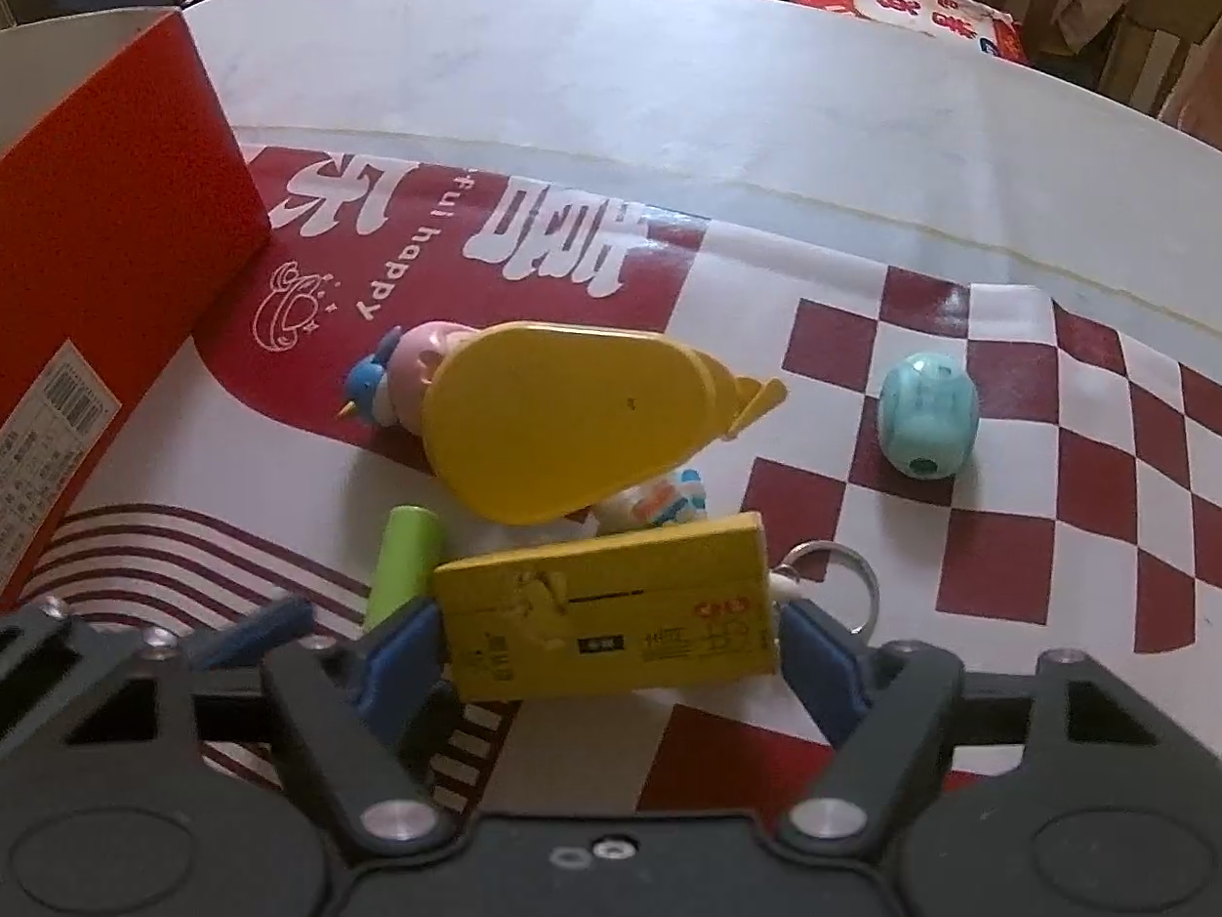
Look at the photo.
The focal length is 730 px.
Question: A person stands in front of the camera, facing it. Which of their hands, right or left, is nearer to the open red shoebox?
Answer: right

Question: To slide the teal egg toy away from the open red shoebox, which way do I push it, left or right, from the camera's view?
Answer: right

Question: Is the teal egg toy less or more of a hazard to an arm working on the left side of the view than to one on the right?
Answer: less

